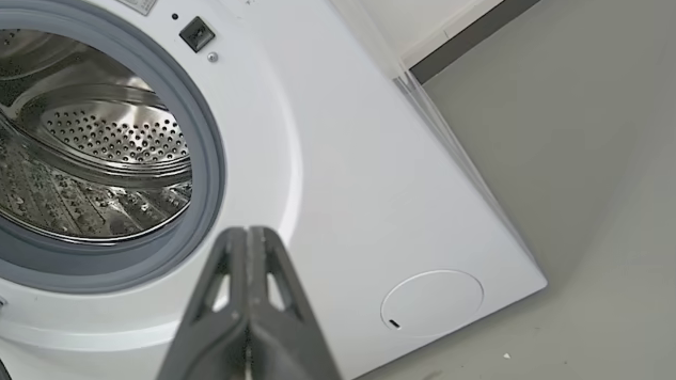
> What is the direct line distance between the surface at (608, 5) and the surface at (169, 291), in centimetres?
83 centimetres.
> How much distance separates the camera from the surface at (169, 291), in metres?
0.59 metres.
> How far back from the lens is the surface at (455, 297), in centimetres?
63 centimetres.
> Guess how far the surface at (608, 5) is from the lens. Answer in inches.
37 inches.
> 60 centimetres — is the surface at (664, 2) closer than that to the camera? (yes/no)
No.
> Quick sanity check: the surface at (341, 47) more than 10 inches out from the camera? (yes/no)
Yes.
